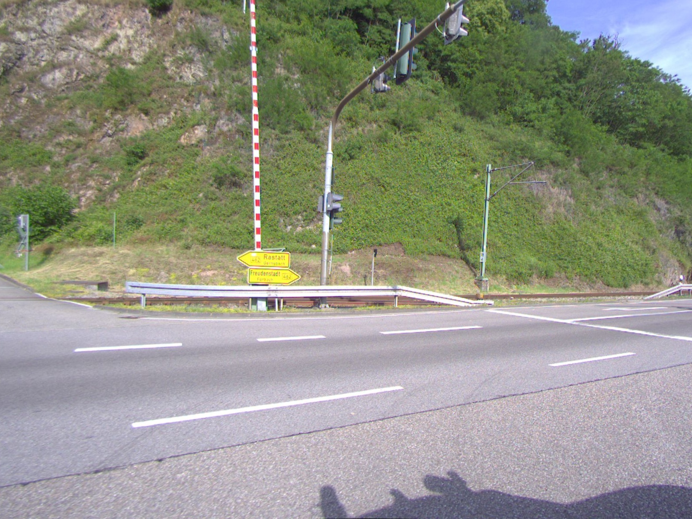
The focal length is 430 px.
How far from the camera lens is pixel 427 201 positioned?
32.7 meters

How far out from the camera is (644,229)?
4103 cm

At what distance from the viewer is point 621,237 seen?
3809 centimetres

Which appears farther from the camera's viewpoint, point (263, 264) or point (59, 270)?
point (59, 270)

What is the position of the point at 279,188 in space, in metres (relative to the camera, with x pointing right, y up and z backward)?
(-4.49, 4.63, -29.30)

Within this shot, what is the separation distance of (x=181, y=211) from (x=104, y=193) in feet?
29.6

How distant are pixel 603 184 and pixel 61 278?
1849 inches

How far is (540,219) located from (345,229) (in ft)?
59.4

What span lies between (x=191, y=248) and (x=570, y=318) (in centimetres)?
1896

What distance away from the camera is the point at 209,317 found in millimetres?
10789

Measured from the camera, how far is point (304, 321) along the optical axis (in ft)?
34.0

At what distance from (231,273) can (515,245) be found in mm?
21732

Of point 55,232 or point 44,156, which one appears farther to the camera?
point 44,156

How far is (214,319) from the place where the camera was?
1037cm

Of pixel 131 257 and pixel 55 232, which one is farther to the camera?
pixel 55 232

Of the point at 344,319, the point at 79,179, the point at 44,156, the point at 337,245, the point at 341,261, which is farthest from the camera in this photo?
the point at 44,156

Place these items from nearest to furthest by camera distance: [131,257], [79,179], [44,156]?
[131,257], [79,179], [44,156]

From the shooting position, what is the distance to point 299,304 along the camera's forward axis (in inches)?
523

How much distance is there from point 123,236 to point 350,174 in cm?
1570

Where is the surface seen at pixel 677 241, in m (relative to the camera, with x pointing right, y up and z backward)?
(34.80, 1.82, -42.75)

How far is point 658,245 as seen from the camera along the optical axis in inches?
1603

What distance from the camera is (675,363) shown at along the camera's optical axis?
671 cm

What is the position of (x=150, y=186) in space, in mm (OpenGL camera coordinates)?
(-13461, 4843, -30335)
